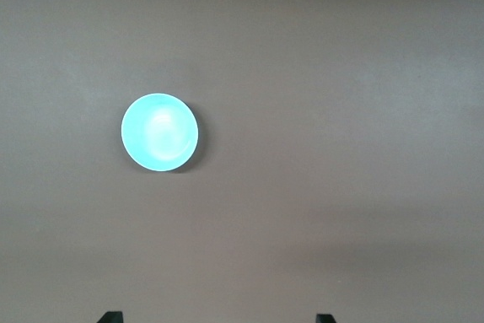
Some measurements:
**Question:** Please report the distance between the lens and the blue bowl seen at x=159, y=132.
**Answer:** approx. 0.547 meters

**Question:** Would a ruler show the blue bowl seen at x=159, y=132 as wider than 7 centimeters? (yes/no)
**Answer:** yes

